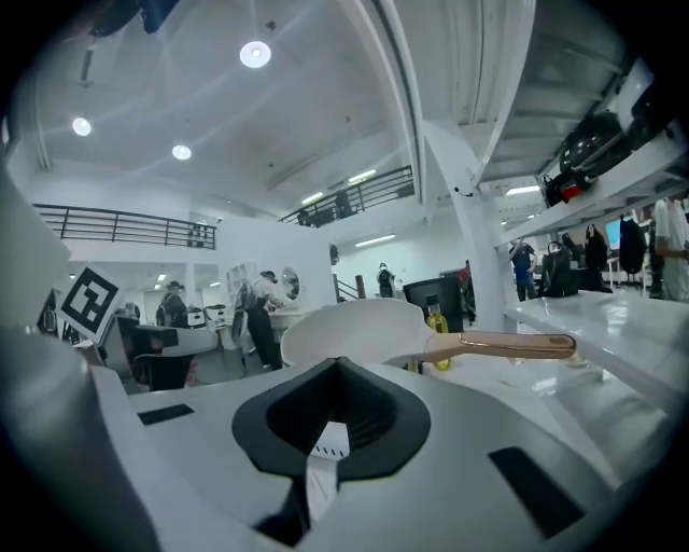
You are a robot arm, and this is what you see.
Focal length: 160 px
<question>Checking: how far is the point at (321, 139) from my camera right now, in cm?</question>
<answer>460 centimetres.</answer>
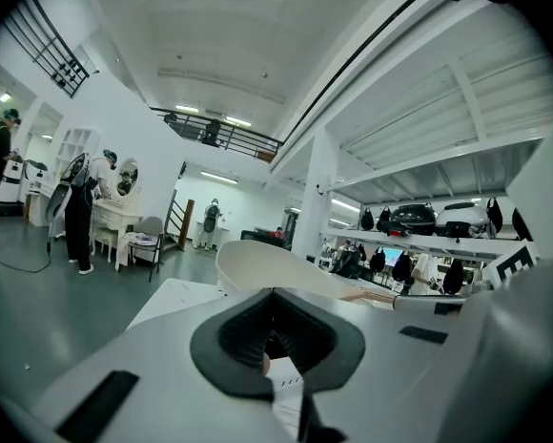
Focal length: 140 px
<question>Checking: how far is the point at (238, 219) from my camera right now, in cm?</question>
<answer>450 centimetres.</answer>
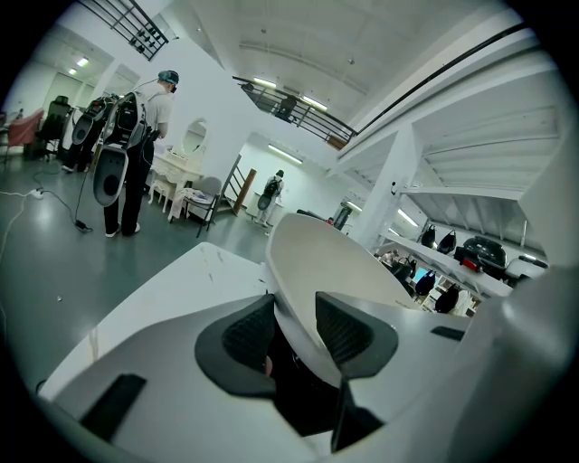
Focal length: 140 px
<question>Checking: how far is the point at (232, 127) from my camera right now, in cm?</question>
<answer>176 centimetres.</answer>
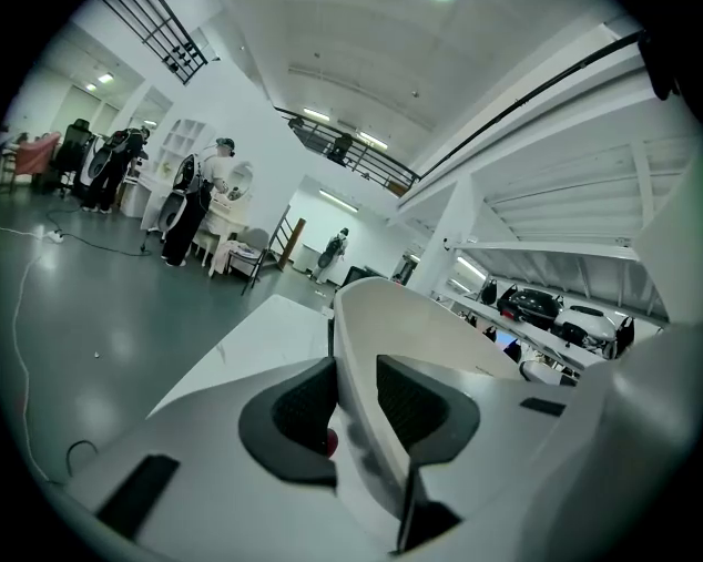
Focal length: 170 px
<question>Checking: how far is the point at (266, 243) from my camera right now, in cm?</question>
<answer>218 centimetres.</answer>
